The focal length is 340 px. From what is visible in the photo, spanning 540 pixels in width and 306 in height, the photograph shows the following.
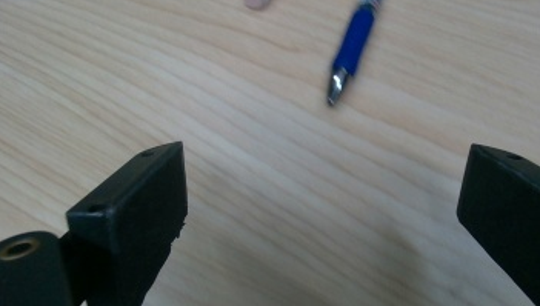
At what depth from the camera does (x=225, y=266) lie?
0.375 feet

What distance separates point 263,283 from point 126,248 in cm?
5.6

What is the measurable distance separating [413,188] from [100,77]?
14.4cm

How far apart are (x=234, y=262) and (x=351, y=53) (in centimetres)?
10.0

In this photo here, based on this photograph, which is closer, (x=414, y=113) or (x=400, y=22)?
(x=414, y=113)

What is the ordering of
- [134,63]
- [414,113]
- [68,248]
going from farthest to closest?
[134,63] > [414,113] > [68,248]

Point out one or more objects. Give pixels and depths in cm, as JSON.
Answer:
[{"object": "blue pen", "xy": [356, 34], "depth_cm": 15.1}]

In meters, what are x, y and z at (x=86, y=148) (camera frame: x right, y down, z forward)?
(-0.074, -0.002, 0.139)

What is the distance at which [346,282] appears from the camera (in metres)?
0.110

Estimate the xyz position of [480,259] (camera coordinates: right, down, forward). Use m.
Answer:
(0.072, 0.036, 0.111)

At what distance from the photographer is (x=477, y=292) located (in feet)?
0.348

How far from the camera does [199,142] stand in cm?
13.8

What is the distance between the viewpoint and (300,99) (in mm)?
145

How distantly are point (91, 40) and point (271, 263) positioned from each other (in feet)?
0.458

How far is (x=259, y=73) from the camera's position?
0.154 meters

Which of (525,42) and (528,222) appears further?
(525,42)

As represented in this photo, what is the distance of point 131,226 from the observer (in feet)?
0.225

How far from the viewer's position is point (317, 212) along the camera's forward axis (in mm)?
121
